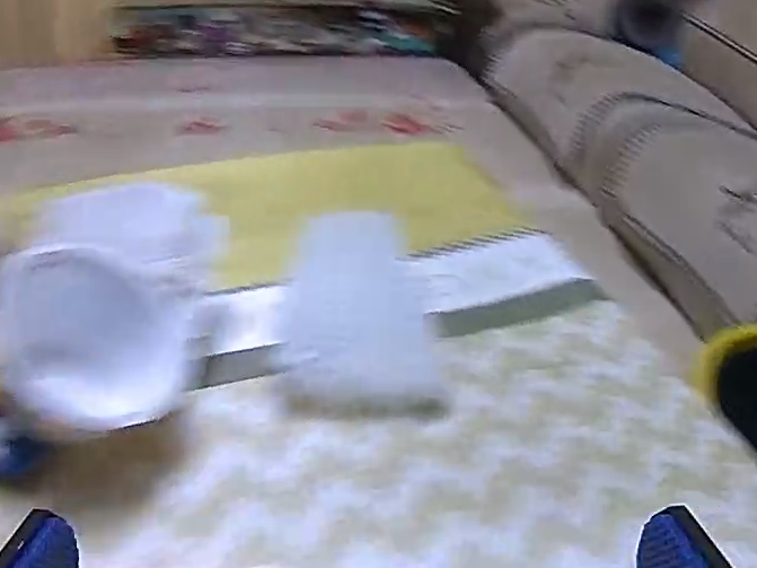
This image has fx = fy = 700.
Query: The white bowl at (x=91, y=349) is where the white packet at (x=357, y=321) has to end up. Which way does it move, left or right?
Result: Left
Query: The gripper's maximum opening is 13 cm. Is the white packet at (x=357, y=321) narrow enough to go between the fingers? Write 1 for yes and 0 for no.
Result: 1
